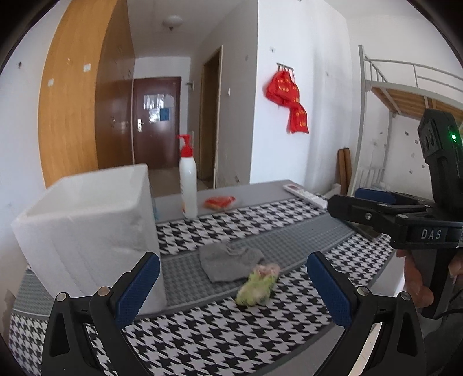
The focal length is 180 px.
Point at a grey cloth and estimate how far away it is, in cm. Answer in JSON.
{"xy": [224, 264], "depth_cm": 27.9}
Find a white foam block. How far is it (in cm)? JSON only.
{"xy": [90, 227], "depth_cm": 11.7}
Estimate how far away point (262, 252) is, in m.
0.324
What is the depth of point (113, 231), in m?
0.129
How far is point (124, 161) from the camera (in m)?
2.209
